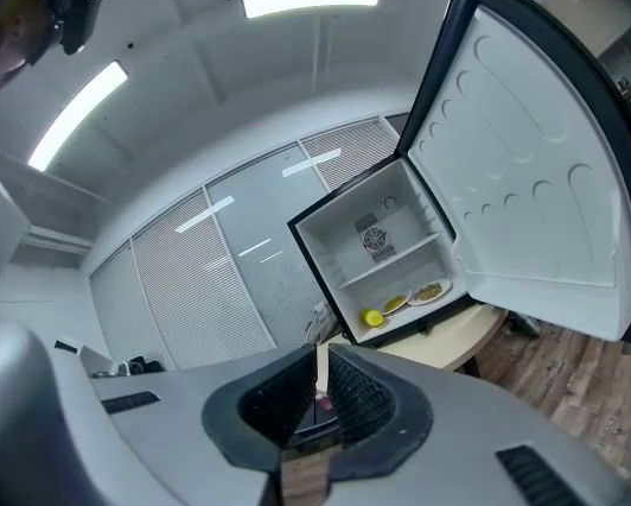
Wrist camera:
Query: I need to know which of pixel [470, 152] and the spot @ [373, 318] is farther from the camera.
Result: the spot @ [373, 318]
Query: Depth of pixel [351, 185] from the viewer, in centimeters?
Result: about 48.3 centimeters
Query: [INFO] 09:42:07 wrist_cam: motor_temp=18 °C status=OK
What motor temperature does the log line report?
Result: The log line reports a motor temperature of 18 °C.
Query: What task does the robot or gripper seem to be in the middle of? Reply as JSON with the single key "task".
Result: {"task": "putting items into or taking them out of a small fridge"}
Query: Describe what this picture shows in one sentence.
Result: A wide-angle view over a gripper shows a small open fridge with a yellow item and dishes of food inside, on a table in a room with blind-covered windows or glass panels.
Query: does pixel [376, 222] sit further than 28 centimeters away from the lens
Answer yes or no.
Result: yes
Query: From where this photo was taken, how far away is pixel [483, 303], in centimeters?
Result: about 35.9 centimeters
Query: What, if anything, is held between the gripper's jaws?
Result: Nothing visible
